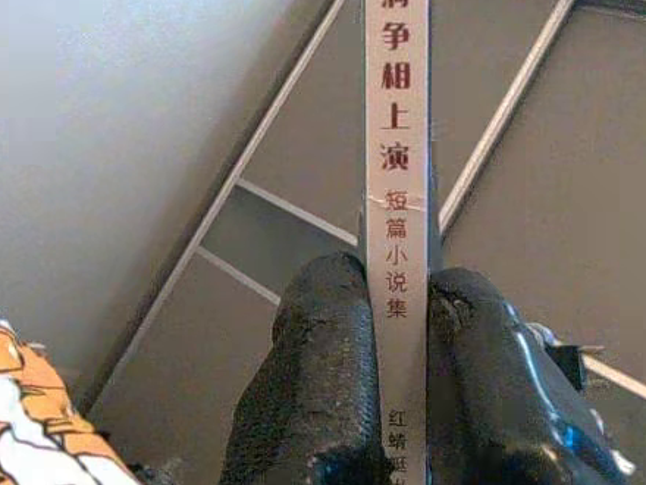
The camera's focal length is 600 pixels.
Camera distance of the point at (366, 143)?
1: 3cm
2: 5cm
3: 14cm
4: 8cm
Answer:
4
Need to know the nearer one: the point at (75, 421) or the point at (242, 441).
1: the point at (242, 441)
2: the point at (75, 421)
Answer:
1
please estimate depth for the point at (298, 366)
1: 10cm
2: 7cm
Answer:
2
Is the point at (13, 353) located more distant from the camera compared to the point at (385, 397)?
1: No
2: Yes
Answer:
2
Estimate how far from the lens the point at (291, 296) is.
1: 37cm
2: 4cm
3: 8cm
4: 18cm
Answer:
3
How far is the point at (75, 421) to the point at (242, 441)?
1: 409cm
2: 139cm
3: 238cm
4: 81cm
Answer:
4
